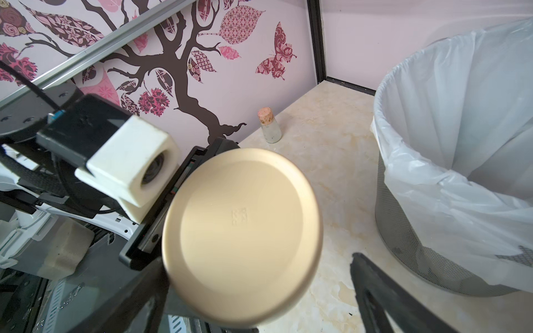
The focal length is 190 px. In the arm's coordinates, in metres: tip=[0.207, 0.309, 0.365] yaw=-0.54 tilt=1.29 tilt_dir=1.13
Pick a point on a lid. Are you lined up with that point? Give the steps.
Lid: at (242, 233)
Where the gripper would land, going straight down: (261, 266)
Gap right in the picture ≈ -0.004 m
Gap up in the picture ≈ 0.008 m
Picture right, in the arm's axes = (cos(yaw), sin(yaw)) = (cos(-0.54), sin(-0.54)) = (0.858, -0.514)
Picture up, in the arm's axes = (-sin(yaw), cos(yaw)) = (0.514, 0.858)
Move = gap right × picture right + gap up × picture up = -0.004 × (0.858, -0.514) + 0.008 × (0.514, 0.858) = (0.001, 0.009) m
Target = tip + move = (0.207, 0.309) + (0.001, 0.009) = (0.208, 0.318) m
Distance to move = √(0.001² + 0.009²) = 0.009 m
Lined up (within 0.02 m)? 0.009 < 0.02, so yes
